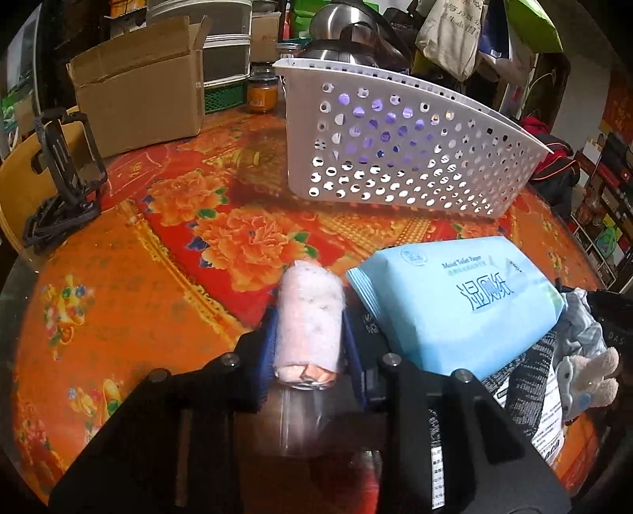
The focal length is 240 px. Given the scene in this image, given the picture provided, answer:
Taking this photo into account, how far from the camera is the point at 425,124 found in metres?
0.146

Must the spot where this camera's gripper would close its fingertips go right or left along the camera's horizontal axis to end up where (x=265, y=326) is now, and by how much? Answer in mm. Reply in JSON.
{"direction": "left", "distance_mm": 19}

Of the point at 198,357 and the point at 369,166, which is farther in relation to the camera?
the point at 369,166

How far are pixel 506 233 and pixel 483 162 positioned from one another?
130 mm

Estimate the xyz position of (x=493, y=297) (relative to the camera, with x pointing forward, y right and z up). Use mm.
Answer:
(104, 100, -26)

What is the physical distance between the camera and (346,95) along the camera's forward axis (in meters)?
0.135

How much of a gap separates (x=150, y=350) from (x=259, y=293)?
84 millimetres

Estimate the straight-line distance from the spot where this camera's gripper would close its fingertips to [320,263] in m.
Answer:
0.055

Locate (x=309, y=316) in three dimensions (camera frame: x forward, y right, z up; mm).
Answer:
(104, 0, -29)

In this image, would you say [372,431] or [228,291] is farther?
[228,291]

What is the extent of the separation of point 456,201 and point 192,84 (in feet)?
1.222

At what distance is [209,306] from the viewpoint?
0.480 feet

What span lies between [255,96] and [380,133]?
34.0 cm

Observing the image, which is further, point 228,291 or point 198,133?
point 198,133

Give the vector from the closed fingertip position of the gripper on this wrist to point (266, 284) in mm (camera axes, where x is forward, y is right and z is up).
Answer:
(32, -30, 11)

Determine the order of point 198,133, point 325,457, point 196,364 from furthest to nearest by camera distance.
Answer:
point 198,133 > point 196,364 > point 325,457

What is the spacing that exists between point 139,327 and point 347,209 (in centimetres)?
20.0

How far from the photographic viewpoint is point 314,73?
0.402 ft

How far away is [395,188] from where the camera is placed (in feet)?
0.657

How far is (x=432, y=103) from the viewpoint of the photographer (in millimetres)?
132

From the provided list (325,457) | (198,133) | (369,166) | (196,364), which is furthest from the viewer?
(198,133)

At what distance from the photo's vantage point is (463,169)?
177 millimetres

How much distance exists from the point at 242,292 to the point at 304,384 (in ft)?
0.272

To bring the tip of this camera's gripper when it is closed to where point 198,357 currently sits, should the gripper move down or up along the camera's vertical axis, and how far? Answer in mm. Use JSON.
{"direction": "down", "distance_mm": 29}

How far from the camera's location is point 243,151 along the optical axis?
29.3 cm

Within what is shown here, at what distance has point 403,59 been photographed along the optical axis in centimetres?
27.7

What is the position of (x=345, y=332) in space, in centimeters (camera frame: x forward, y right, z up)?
(10.0, 1.5, -3.6)
